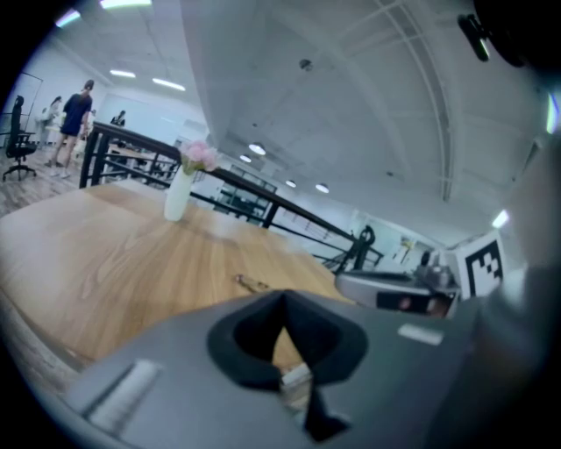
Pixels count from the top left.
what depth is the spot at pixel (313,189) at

6.41 metres

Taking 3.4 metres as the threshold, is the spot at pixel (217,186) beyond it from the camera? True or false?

true

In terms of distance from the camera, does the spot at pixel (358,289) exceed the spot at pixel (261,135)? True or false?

false

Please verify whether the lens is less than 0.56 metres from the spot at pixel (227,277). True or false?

true

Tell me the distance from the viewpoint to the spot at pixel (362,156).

3.46 metres

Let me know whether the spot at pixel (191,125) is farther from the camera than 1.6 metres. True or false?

true

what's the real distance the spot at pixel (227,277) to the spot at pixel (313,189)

6.60 metres

